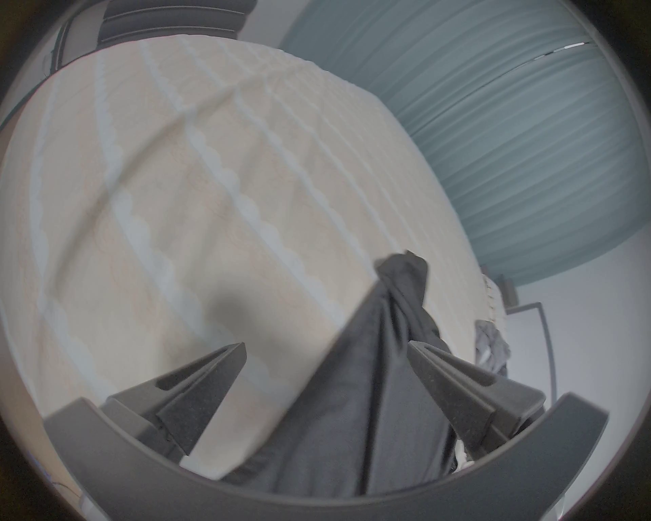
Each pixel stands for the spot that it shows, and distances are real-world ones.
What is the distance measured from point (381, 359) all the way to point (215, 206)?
194 millimetres

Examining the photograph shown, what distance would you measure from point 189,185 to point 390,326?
21.7 centimetres

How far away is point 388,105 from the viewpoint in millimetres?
1000

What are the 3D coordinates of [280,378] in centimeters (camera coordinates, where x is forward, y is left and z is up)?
(10.1, 3.0, -7.8)

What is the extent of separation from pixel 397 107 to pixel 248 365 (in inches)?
62.63

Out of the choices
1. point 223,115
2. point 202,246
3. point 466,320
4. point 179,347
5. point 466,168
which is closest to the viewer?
point 179,347

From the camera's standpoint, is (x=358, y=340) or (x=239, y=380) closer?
(x=239, y=380)

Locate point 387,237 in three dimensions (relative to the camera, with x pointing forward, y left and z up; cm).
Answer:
(23.8, -8.8, 3.1)

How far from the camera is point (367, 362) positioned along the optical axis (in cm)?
14.4

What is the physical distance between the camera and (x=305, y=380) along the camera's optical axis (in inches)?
4.33

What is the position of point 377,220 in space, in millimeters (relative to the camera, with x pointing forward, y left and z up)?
(234, -72, 55)

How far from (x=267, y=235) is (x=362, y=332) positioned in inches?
4.63

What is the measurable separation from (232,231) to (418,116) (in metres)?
1.502

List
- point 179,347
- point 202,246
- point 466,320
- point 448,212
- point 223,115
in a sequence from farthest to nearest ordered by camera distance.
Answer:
point 448,212 > point 466,320 > point 223,115 > point 202,246 > point 179,347

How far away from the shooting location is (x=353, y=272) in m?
0.173

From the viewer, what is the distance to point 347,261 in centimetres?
17.3

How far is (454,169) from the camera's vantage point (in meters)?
1.030

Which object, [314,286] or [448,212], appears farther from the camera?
[448,212]

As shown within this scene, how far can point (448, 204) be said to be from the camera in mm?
824

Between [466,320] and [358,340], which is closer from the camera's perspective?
[358,340]

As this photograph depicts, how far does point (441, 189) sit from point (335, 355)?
108.6 centimetres

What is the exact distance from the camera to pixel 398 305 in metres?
0.184

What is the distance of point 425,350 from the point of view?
0.077 metres
